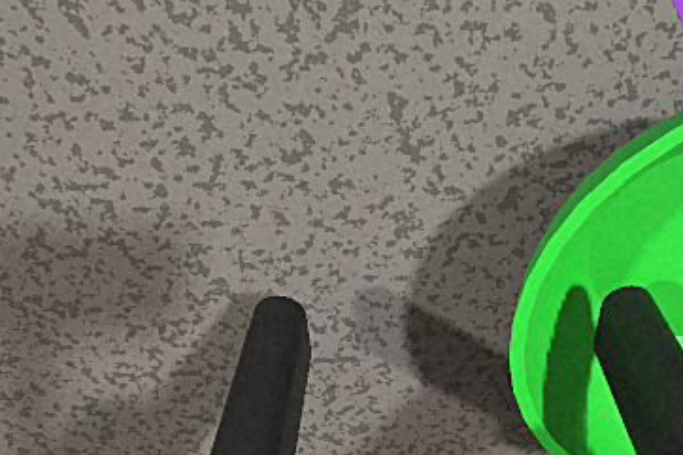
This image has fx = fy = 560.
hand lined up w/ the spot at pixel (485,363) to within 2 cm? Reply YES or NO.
NO
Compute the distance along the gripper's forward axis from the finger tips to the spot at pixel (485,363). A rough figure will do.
0.02 m
